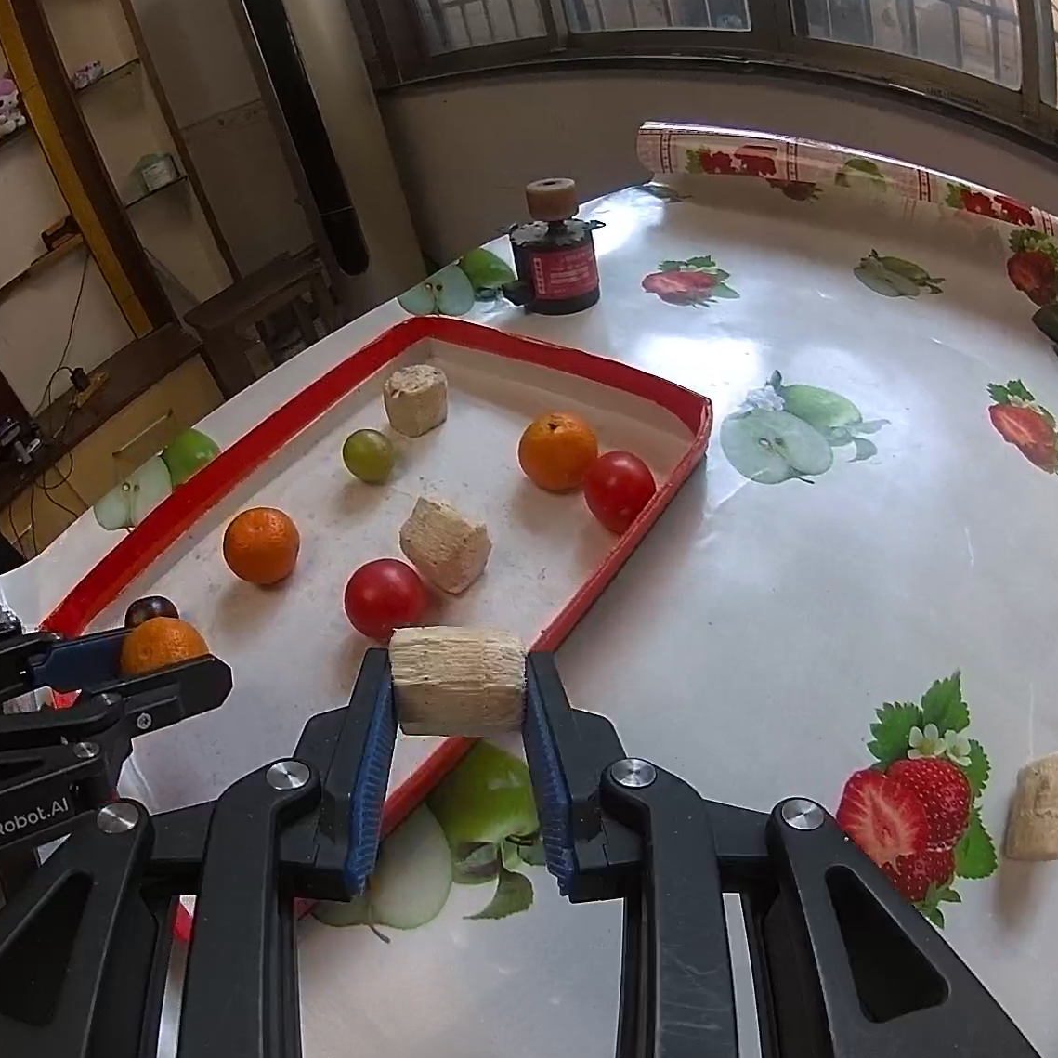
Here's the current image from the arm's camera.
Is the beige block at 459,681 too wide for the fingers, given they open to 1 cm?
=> Yes
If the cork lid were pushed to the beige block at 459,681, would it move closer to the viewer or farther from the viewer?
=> Closer
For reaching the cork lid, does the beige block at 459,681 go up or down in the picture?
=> Up
